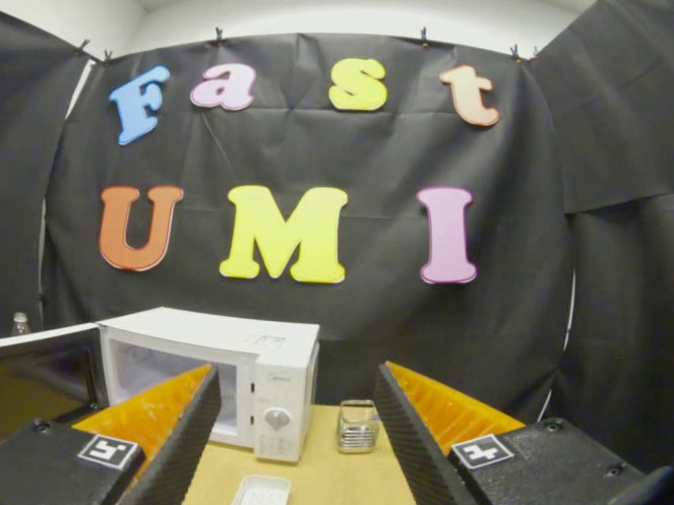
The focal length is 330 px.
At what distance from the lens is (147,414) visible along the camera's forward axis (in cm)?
9.2

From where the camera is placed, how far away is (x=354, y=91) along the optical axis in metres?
0.96

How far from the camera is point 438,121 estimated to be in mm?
925

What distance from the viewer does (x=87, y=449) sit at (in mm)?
55

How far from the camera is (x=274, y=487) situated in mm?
384

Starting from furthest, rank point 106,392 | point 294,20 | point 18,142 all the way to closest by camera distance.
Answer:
point 294,20 > point 18,142 > point 106,392

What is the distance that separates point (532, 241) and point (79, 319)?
56.60 inches

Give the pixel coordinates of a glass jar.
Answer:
(357, 426)

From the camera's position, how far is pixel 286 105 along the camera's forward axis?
952 mm

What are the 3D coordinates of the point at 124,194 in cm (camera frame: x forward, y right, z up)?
(82.5, -64.3, 20.0)

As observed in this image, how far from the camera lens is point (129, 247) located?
0.83m

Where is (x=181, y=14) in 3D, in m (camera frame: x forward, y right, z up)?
(1.120, -0.753, 1.430)

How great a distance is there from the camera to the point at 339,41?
3.208ft

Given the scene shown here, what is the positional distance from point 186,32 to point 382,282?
157.2 centimetres

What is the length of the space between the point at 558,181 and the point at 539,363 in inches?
25.36

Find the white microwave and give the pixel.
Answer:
[235, 372]

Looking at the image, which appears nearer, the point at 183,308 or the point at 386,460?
the point at 386,460

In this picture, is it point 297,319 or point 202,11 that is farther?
point 202,11

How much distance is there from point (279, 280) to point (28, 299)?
2.807 feet
